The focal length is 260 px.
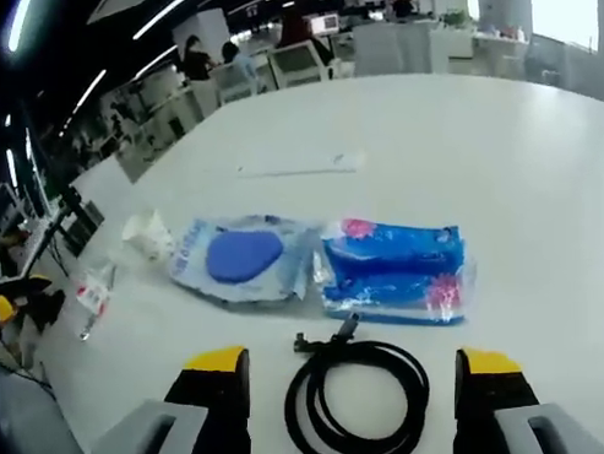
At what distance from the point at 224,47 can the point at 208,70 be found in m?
0.435

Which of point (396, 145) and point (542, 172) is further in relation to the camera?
point (396, 145)

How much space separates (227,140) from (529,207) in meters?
0.684

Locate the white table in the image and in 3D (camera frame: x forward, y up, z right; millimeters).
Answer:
[551,169], at (248, 93, 370)

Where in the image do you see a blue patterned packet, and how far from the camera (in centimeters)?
(396, 271), 21.2 centimeters

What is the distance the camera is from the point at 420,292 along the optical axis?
0.197m

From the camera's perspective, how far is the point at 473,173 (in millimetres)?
293

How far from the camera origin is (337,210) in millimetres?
323

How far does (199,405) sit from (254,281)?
0.207 meters

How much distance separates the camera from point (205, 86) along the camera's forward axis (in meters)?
2.974

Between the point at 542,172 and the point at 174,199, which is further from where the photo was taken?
the point at 174,199

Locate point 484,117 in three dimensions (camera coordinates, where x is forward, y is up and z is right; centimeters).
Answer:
(39.6, 23.1, 35.8)

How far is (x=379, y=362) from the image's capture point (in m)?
0.177

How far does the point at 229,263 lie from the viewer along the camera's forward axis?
0.294 m

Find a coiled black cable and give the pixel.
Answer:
(358, 406)

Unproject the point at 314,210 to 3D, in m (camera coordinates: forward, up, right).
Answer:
(0.335, 0.021, 0.016)

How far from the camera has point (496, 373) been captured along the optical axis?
6.2 cm

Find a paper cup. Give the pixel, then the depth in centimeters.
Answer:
(148, 233), 29.9 centimeters

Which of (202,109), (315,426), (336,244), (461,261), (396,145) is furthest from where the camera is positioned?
(202,109)

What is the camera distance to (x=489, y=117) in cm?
39.2

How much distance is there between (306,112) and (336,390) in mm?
624

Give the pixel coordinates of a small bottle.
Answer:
[94, 296]
